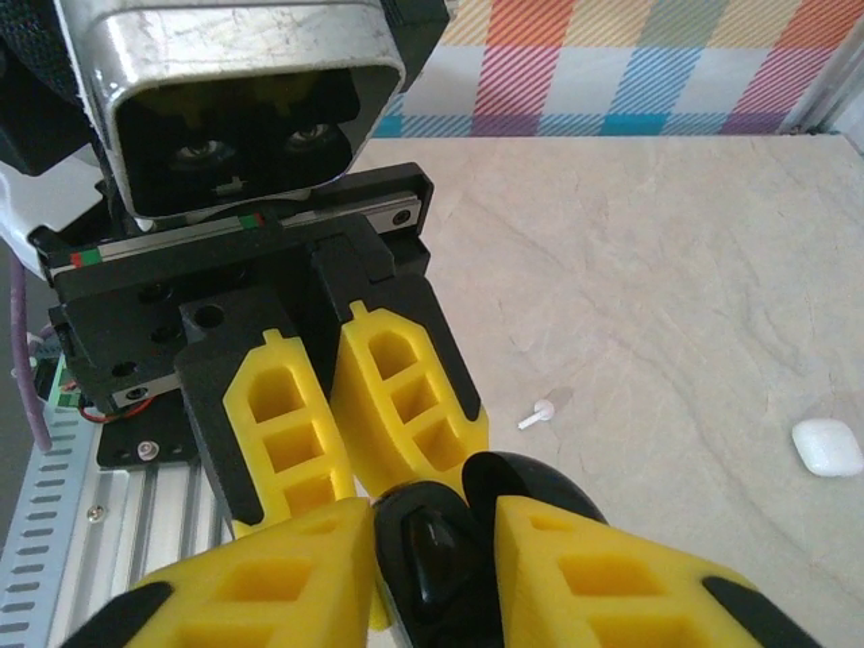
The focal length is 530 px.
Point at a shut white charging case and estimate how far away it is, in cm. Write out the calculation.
Pixel: (826, 446)
Opposite edges: (827, 419), (827, 477)
Span in pixels = 477 - 419 = 58 px
Actual span ≈ 4.5 cm
Depth = focal length * actual span / span in pixels = 530 * 4.5 / 58 = 41.1 cm
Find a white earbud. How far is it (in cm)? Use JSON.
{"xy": [537, 416], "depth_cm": 41.1}
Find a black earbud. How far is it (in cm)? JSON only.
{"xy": [446, 560], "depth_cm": 8.8}
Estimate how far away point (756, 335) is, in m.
0.48
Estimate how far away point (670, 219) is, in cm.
55.4
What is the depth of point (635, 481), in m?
0.40
